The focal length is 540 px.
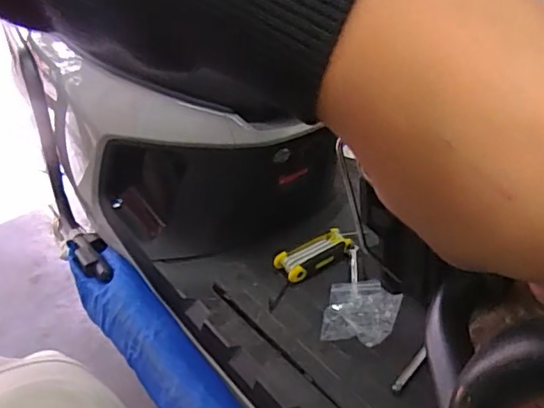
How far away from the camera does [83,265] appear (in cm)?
82.4

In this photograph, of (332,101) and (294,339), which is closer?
(332,101)

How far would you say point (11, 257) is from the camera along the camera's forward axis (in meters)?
1.545

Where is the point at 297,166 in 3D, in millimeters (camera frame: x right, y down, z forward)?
(33, -48, 708)

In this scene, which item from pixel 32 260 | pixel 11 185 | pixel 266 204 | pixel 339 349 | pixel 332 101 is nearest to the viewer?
pixel 332 101

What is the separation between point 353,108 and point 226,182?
600 mm

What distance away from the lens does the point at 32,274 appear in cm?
147.2

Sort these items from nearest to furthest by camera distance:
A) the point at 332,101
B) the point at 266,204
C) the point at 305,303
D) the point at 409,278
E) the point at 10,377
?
the point at 332,101 < the point at 409,278 < the point at 10,377 < the point at 305,303 < the point at 266,204

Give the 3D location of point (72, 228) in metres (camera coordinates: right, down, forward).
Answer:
(-0.340, 0.042, 0.928)

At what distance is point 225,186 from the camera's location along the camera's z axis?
0.748 m

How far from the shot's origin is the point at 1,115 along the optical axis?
1876 mm

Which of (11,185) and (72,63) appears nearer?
(72,63)

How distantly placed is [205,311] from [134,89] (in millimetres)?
299

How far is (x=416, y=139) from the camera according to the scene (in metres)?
0.146

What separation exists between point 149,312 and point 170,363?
0.311ft

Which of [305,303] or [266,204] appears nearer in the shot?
[305,303]

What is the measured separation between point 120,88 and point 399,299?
436 mm

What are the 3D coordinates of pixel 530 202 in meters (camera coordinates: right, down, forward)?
(0.066, 0.000, 0.139)

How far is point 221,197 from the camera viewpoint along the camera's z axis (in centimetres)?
76.6

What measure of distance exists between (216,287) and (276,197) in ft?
0.484

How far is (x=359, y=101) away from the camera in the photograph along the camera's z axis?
14.6 cm

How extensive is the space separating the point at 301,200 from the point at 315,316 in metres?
0.170

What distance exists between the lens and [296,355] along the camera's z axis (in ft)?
2.028
